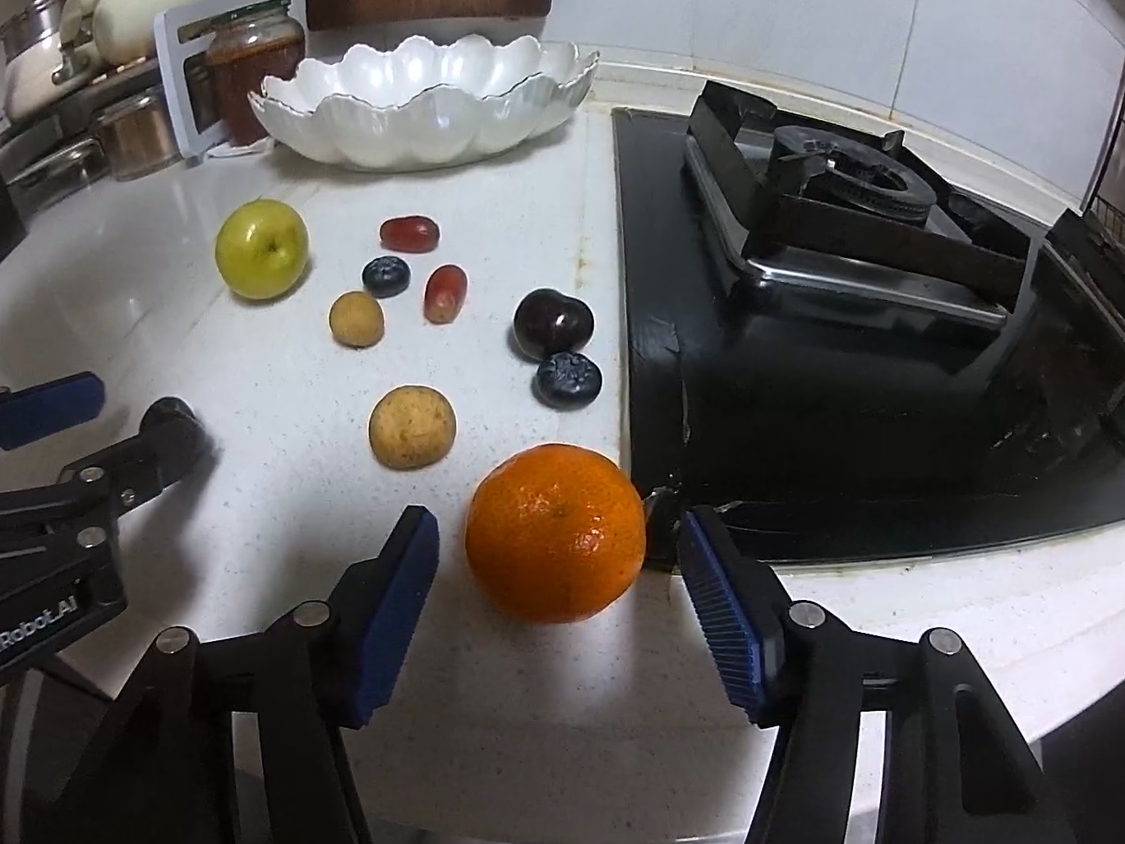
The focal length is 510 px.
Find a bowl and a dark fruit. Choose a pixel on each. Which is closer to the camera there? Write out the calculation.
Bowl: pixel (425, 103), depth ≈ 25.1 cm
Dark fruit: pixel (552, 322), depth ≈ 18.4 cm
Depths: 18.4 < 25.1
Answer: dark fruit
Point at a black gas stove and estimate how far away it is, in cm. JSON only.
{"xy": [868, 363], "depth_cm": 19.7}
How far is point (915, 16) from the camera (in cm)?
35.1
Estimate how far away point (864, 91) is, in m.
0.436
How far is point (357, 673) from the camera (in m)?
0.063
